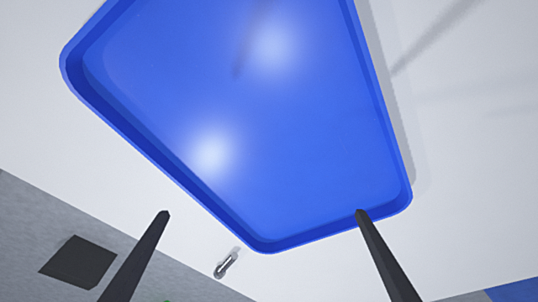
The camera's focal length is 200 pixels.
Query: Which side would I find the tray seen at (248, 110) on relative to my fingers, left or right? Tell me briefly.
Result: Left, that's it.
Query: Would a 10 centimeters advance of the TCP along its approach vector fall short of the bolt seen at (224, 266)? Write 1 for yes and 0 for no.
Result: 0
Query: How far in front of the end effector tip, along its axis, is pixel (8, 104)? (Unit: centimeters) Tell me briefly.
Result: I'd say 7.8 centimeters.
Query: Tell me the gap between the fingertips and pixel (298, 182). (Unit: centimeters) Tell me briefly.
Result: 8.8 centimeters away.
